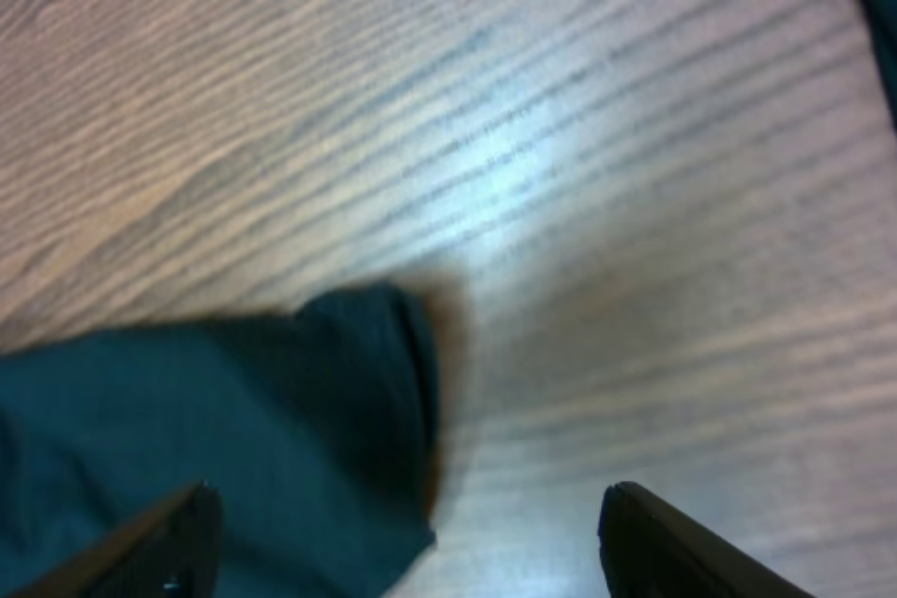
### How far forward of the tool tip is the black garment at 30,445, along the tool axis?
12.2 cm

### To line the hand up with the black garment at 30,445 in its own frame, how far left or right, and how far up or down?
Left 16.7 cm, then down 8.5 cm

